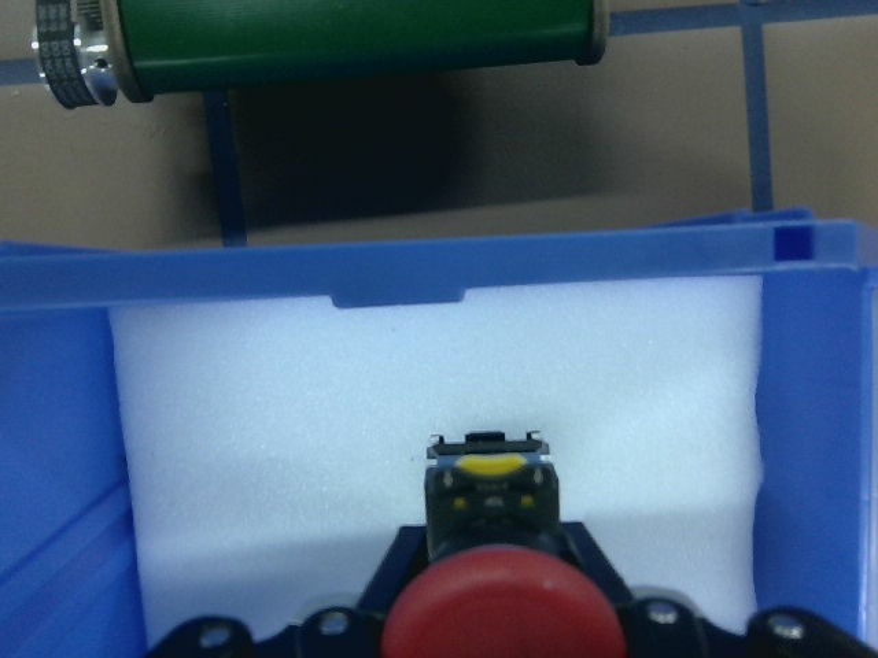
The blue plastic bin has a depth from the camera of 207 millimeters.
